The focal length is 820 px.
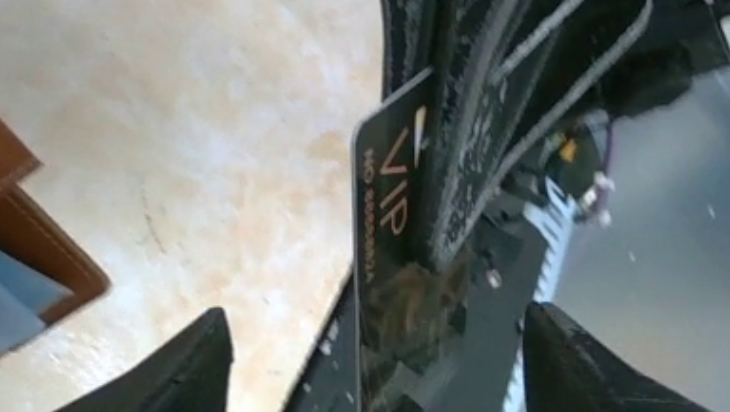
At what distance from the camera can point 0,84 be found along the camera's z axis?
0.32 meters

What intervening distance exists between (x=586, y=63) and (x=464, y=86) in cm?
4.5

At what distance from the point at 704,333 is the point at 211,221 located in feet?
1.38

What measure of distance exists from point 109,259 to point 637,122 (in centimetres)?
44.8

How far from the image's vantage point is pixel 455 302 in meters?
0.18

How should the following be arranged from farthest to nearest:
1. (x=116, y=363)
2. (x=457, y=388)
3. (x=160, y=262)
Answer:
(x=457, y=388) → (x=160, y=262) → (x=116, y=363)

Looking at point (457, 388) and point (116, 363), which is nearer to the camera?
point (116, 363)

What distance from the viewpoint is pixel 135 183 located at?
0.34 metres

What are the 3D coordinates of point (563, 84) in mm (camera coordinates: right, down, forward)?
(42, -26, 172)

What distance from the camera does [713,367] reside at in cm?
61.0

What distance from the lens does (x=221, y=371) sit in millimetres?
124

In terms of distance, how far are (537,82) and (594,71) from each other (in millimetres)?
13

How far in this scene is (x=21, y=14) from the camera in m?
0.33

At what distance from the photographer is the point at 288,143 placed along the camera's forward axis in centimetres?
40.4

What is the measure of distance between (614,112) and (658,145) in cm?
22.0

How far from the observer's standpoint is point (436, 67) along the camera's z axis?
0.14m

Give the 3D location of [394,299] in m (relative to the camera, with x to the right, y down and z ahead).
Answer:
(0.006, 0.017, 0.154)

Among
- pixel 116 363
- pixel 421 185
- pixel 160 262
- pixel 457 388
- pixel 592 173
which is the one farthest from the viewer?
pixel 592 173

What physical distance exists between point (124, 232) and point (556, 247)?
28.6 centimetres

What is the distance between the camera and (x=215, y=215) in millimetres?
365

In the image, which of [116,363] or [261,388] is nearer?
[116,363]

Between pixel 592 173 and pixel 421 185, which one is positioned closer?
pixel 421 185

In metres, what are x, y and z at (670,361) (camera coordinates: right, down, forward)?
(0.215, 0.110, 0.571)
